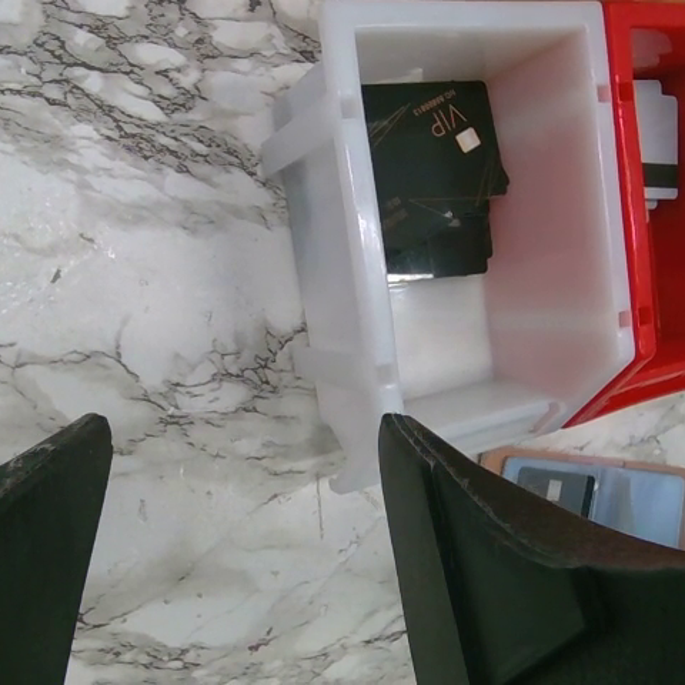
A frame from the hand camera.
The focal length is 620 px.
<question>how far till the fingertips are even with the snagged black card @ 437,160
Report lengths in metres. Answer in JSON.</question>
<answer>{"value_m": 0.156}</answer>
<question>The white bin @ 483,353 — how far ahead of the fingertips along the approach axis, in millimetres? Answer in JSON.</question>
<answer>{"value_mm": 119}</answer>
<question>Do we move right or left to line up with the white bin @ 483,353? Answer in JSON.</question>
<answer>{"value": "right"}</answer>
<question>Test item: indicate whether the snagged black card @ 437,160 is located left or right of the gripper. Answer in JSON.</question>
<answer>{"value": "right"}</answer>
